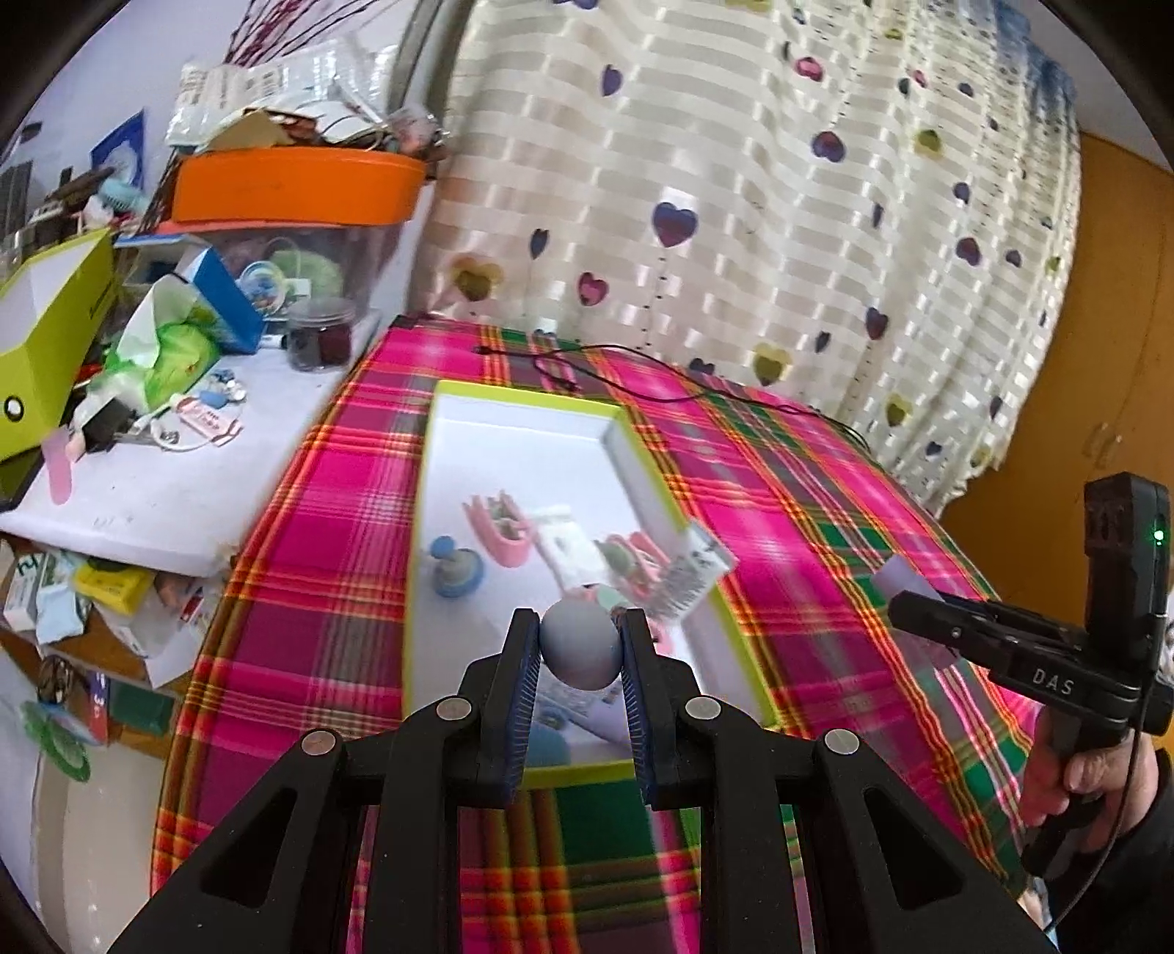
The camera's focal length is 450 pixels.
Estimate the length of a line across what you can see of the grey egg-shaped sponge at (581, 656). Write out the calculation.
True size ≈ 2.3 cm
Endpoints: (581, 599), (581, 689)
Size in pixels = 689 - 599 = 90 px
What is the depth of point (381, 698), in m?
0.16
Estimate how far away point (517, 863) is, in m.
0.13
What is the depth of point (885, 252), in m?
0.62
